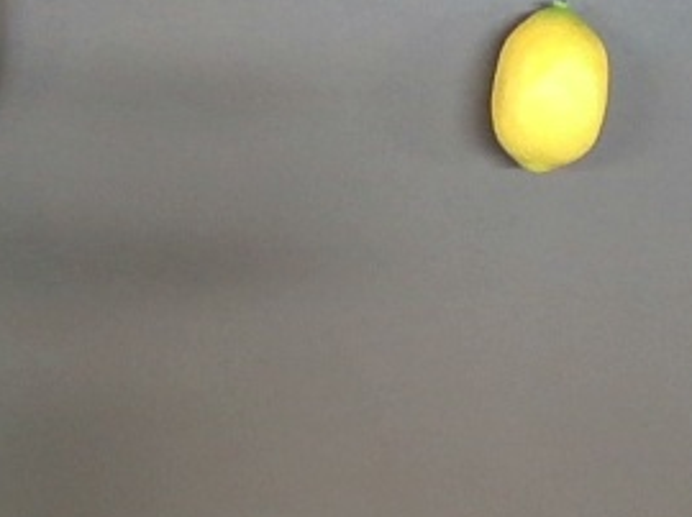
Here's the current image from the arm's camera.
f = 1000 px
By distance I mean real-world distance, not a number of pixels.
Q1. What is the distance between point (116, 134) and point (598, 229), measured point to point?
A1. About 0.289 m.

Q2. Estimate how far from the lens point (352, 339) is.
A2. About 0.610 m.

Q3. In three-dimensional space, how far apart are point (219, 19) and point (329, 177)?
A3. About 0.111 m.

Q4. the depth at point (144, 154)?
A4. About 0.584 m.

